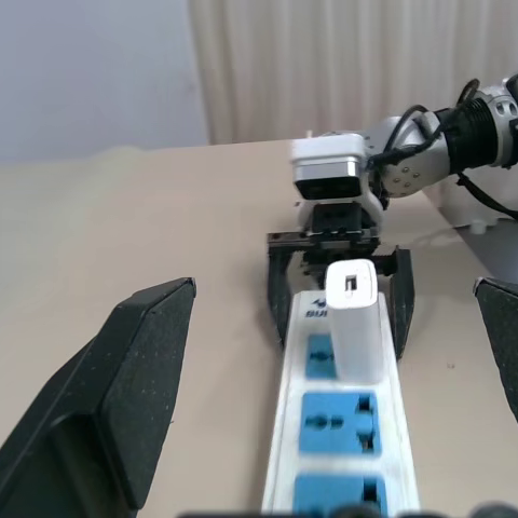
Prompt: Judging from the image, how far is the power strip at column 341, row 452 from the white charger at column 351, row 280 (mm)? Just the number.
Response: 75

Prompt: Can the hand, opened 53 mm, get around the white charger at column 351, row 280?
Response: yes

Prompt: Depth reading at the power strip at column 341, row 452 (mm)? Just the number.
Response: 177

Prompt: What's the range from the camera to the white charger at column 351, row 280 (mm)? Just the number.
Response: 197

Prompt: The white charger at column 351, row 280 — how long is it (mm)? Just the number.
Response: 60

